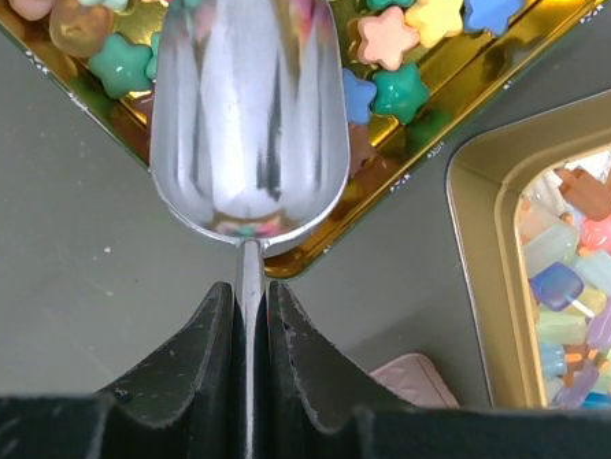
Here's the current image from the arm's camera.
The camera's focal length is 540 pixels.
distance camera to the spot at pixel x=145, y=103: 20 cm
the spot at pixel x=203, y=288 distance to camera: 25 cm
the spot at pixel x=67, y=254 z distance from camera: 23 cm
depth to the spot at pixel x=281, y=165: 11 cm
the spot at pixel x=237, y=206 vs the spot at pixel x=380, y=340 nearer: the spot at pixel x=237, y=206
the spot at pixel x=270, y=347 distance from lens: 10 cm
